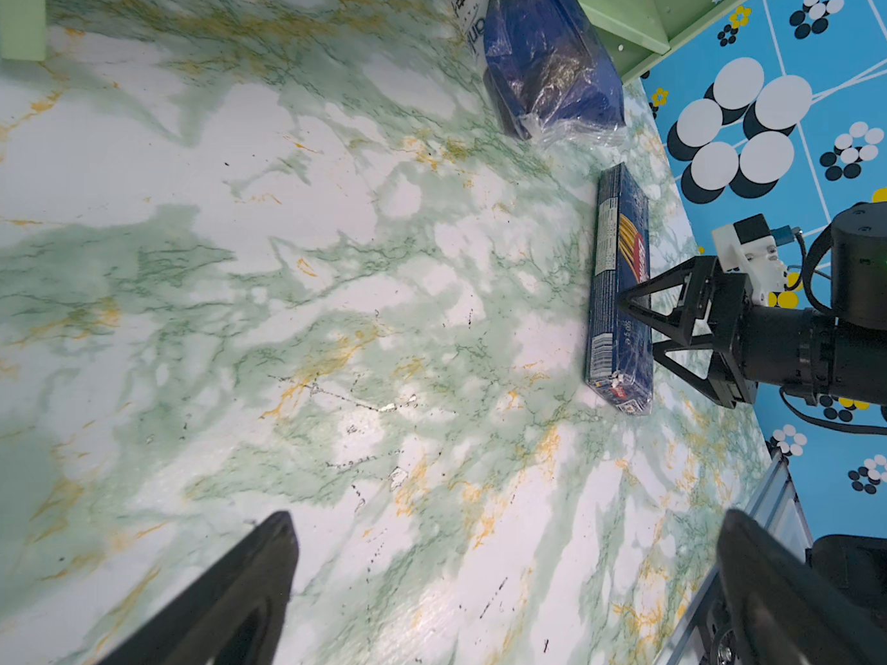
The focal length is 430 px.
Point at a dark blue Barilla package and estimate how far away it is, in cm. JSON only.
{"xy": [617, 351], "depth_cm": 38.2}
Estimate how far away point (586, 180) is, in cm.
51.8
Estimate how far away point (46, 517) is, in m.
0.15
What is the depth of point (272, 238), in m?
0.23
